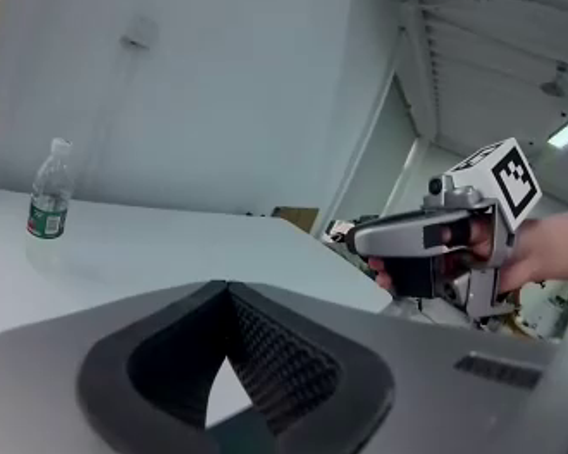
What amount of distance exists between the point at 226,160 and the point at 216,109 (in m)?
0.231

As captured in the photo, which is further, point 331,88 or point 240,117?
point 331,88

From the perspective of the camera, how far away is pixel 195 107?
2.504 feet

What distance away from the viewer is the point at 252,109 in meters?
0.972

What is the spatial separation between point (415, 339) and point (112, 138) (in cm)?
79.2

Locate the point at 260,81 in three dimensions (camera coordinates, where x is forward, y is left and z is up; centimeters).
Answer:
(93.0, 7.6, 57.8)

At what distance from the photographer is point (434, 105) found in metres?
3.414

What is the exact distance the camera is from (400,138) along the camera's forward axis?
3.818m

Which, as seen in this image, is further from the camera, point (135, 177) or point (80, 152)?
point (135, 177)

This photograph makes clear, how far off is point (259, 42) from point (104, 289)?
3.106 feet

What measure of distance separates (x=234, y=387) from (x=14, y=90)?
754 mm

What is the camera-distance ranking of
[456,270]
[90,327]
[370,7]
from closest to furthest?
[90,327], [456,270], [370,7]

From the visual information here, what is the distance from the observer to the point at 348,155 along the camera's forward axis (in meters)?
2.100

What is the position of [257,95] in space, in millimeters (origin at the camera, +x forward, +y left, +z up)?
(954, 94, 528)

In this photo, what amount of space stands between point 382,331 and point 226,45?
0.928 meters

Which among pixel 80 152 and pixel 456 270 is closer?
pixel 456 270

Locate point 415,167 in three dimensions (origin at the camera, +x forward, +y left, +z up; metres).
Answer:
(4.356, -2.306, 0.930)

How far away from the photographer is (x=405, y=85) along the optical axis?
116.63 inches

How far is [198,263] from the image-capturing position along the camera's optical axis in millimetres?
620

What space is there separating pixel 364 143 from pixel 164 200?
1.806m

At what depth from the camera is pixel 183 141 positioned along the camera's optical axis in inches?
31.51

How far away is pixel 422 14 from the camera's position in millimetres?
1811

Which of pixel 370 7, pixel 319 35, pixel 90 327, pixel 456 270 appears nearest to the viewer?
pixel 90 327
